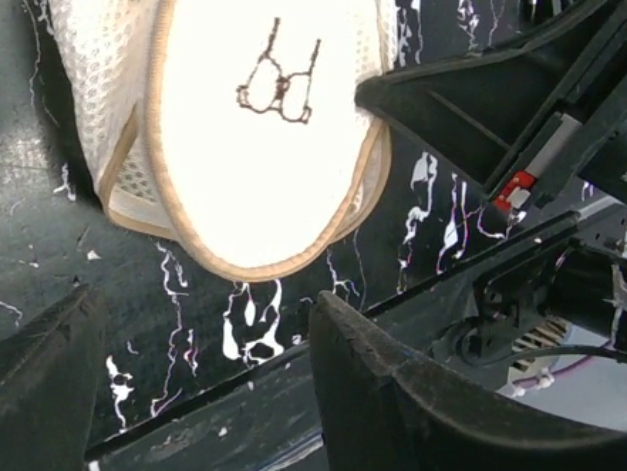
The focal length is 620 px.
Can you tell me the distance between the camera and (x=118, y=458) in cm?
30.1

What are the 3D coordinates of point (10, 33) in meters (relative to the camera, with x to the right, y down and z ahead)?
(-0.110, -0.074, 0.209)

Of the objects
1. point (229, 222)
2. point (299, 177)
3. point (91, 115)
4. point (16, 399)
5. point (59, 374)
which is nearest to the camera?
point (16, 399)

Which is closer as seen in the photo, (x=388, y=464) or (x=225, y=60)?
(x=388, y=464)

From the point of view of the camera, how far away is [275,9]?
0.241m

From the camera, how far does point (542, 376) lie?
57.7 cm

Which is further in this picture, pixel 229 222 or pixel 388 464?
pixel 229 222

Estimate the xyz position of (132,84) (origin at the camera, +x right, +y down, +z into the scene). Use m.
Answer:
(-0.061, -0.051, 0.202)

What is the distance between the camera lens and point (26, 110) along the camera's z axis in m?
0.220

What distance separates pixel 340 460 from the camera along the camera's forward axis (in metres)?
0.114

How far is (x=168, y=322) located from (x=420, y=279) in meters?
0.189

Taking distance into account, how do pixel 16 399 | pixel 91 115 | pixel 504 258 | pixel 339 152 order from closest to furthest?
pixel 16 399 < pixel 91 115 < pixel 339 152 < pixel 504 258

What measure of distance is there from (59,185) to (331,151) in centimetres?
12.9

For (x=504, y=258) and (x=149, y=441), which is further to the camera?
(x=504, y=258)

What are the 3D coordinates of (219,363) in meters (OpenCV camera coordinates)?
(-0.050, 0.068, 0.324)

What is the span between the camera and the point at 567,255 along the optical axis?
1.673 feet

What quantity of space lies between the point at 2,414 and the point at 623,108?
24.7 centimetres

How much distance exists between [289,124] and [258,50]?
0.040 metres

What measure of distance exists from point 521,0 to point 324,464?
1.050 ft

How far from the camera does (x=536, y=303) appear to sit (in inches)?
20.28

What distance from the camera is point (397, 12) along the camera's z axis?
336 mm

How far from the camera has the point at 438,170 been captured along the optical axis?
39.9 centimetres

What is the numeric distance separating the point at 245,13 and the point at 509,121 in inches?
5.16
